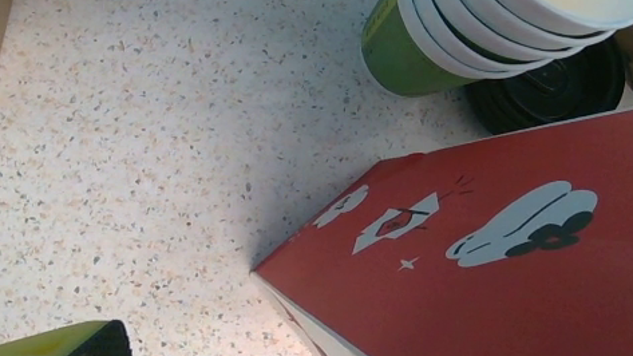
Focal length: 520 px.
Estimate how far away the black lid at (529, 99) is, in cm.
31.9
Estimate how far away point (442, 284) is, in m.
0.137
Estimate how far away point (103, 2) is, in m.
0.311
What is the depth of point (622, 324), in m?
0.082
